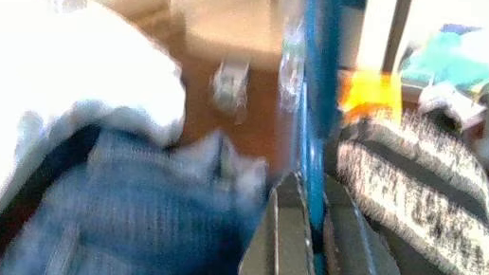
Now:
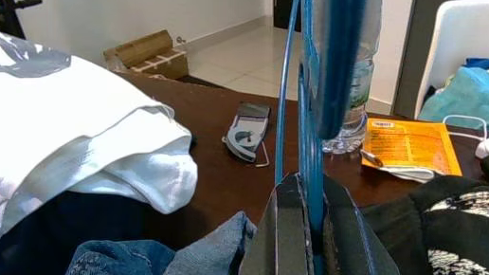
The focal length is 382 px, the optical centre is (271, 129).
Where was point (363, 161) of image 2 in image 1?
hidden
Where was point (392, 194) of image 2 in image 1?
hidden
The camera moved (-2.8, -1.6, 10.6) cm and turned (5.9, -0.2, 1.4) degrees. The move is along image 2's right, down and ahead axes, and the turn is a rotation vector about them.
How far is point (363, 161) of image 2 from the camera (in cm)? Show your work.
Match in image 1: hidden, so can't triangulate
Estimated depth ≈ 47.3 cm
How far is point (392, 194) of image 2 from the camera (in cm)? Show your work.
Match in image 1: hidden, so can't triangulate
Estimated depth ≈ 42.8 cm
